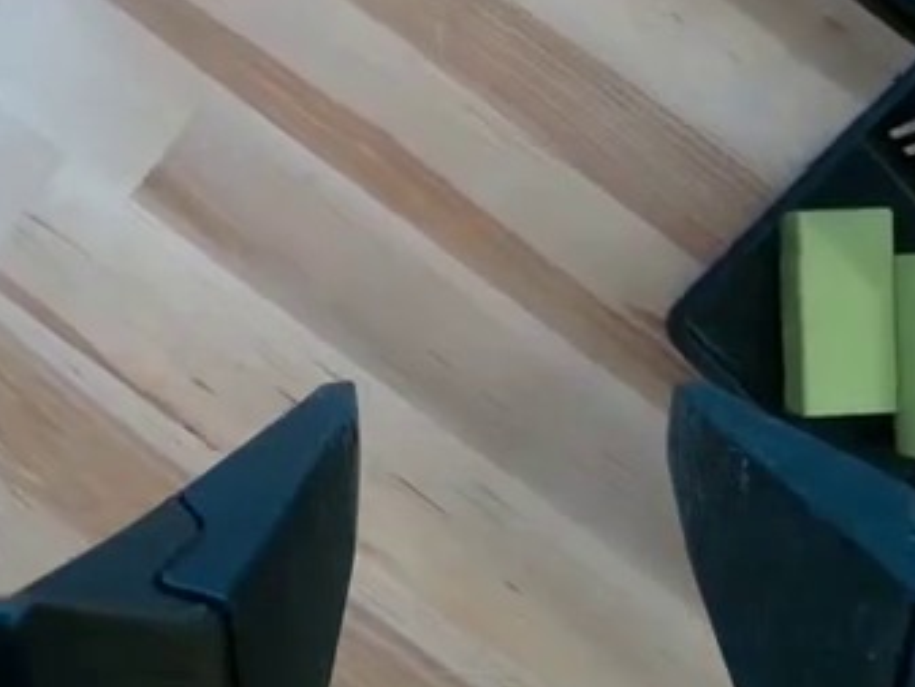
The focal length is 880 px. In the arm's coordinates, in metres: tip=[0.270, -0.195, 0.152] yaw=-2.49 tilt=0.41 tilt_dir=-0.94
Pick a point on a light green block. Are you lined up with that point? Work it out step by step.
Light green block: pixel (837, 243)
Going straight down, the gripper lands at: (469, 356)
Error right in the picture ~ 0.107 m
Error up in the picture ~ 0.034 m
Picture right, in the arm's axes = (cos(yaw), sin(yaw)) = (cos(-2.49), sin(-2.49)) = (-0.795, -0.606)
Picture up, in the arm's axes = (-sin(yaw), cos(yaw)) = (0.606, -0.795)
Move = error right * picture right + error up * picture up = 0.107 * (-0.795, -0.606) + 0.034 * (0.606, -0.795) = (-0.064, -0.092) m
Goal = tip + move = (0.270, -0.195) + (-0.064, -0.092) = (0.206, -0.287) m
Distance to move = sqrt((-0.064)**2 + (-0.092)**2) = 0.112 m
Lined up (within 0.02 m)? 0.112 >= 0.02, so no
